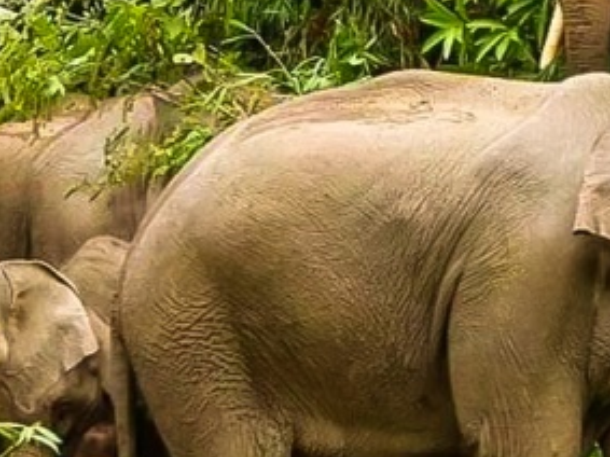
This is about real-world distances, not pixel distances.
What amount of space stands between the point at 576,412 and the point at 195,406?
1357 mm

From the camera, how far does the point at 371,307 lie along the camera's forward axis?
17063 mm

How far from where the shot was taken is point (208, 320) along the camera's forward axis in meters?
17.5

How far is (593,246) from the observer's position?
1650cm

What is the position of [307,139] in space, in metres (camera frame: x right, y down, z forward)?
(0.01, -0.21, 17.44)

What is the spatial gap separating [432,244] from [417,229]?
9 cm

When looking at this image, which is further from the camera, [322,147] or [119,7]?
[119,7]

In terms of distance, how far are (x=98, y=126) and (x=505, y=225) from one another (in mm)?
5141

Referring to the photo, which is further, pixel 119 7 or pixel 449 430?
pixel 119 7

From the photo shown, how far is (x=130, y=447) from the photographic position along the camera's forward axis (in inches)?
722

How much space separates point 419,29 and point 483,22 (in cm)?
122

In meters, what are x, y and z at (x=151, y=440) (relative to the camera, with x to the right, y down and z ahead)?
(-0.39, 0.55, 18.80)

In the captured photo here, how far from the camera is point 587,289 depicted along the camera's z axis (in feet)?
54.1

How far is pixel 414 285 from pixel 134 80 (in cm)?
429

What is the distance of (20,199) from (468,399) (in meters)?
5.37

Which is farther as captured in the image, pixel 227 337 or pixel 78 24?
pixel 78 24

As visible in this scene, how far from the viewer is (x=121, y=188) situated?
21.1 meters

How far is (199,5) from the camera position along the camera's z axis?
21718 millimetres

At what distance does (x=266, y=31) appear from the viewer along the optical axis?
2359 centimetres

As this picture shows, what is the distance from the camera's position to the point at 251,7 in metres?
23.0

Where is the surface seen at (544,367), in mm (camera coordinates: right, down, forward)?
(538, 313, 16421)
